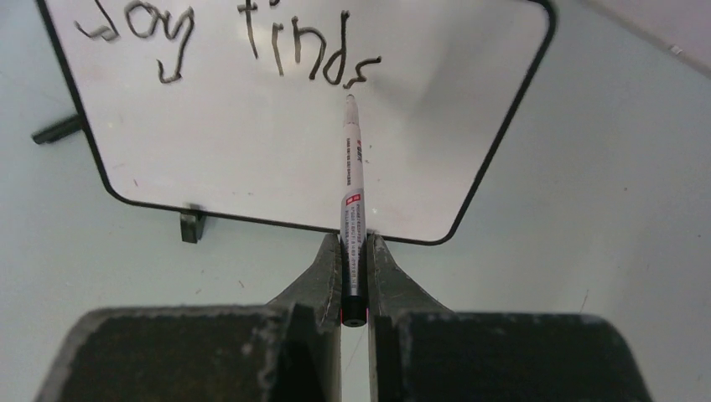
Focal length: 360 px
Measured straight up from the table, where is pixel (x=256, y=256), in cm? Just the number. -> 0.0
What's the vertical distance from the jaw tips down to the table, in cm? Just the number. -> 19.1
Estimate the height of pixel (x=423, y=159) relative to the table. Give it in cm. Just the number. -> 9.0
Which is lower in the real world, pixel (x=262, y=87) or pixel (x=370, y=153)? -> pixel (x=370, y=153)
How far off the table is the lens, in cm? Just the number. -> 34.0
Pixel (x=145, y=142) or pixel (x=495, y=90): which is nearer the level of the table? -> pixel (x=145, y=142)
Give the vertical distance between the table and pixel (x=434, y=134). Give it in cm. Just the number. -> 10.7
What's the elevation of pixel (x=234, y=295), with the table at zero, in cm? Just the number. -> 0.0
